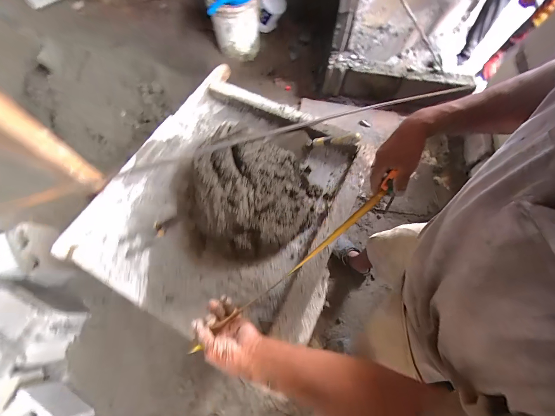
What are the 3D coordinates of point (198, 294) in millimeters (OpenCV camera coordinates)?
(-199, 219, 652)

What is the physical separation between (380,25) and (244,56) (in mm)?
864

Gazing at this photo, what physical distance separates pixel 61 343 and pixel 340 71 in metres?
1.904

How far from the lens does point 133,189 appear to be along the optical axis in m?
0.797

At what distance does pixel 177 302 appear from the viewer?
0.640 metres

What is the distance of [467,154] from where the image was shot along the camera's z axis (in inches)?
56.34

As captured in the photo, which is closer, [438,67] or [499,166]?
[499,166]

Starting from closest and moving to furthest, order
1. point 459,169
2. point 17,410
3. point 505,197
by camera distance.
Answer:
point 505,197, point 17,410, point 459,169

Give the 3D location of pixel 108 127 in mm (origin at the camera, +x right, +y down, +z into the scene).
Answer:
(-960, -456, 1469)

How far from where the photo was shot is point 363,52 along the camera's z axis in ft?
5.082

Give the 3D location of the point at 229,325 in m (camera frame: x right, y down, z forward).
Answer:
(-0.084, 0.207, 0.458)

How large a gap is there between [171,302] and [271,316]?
9.79 inches

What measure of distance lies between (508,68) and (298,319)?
1605 mm

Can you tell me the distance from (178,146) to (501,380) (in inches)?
34.36

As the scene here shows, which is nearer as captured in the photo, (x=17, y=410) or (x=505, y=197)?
(x=505, y=197)

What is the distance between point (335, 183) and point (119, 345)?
1.295m

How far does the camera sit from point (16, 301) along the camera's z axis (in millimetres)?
942

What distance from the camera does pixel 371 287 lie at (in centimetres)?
124.4

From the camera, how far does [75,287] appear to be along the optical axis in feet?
3.951

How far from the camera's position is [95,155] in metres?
1.537

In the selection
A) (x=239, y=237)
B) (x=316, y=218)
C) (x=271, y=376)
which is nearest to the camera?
(x=271, y=376)

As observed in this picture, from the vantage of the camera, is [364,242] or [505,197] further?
[364,242]

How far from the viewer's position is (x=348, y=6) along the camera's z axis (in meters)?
1.254
